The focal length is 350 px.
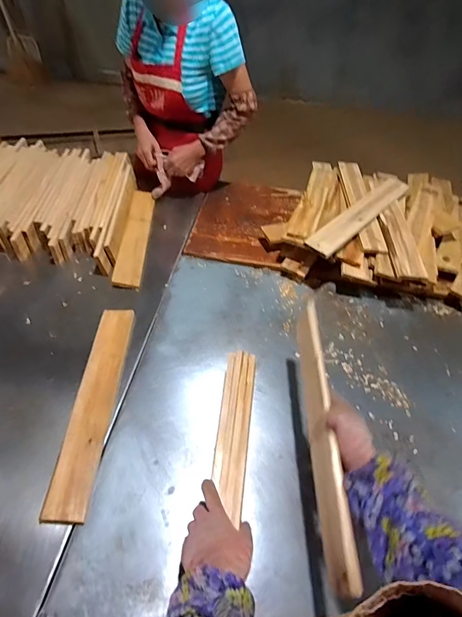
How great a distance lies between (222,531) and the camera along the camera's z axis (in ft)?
1.752

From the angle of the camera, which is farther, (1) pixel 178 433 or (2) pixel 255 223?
(2) pixel 255 223

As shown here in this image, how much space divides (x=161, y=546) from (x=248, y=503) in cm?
16.9

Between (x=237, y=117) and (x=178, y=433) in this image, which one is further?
(x=237, y=117)

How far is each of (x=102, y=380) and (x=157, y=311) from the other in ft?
0.785

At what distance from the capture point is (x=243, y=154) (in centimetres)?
213.9

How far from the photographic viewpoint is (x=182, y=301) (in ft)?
3.198

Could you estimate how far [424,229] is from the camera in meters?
1.086

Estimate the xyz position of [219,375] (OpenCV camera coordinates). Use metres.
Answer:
(-0.027, 0.161, 0.846)

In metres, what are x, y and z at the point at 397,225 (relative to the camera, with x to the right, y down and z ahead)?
(0.509, -0.255, 1.079)

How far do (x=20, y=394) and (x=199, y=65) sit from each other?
1000 millimetres

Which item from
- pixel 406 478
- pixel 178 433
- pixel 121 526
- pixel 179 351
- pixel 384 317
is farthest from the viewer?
pixel 384 317

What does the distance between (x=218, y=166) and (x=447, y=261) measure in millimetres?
814

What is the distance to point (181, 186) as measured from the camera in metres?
1.318

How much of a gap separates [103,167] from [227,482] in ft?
3.613

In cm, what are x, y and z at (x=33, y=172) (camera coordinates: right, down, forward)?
(-68.4, -46.9, 121.7)

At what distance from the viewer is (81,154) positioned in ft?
4.222

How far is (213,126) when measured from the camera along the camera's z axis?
1185mm

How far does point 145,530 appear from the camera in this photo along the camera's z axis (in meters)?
0.622

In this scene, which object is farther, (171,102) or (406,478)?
(171,102)

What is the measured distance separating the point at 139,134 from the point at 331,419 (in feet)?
3.620

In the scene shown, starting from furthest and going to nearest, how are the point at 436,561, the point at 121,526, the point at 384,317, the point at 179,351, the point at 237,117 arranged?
the point at 237,117
the point at 384,317
the point at 179,351
the point at 121,526
the point at 436,561

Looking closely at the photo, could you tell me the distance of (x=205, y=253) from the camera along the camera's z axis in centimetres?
112.0
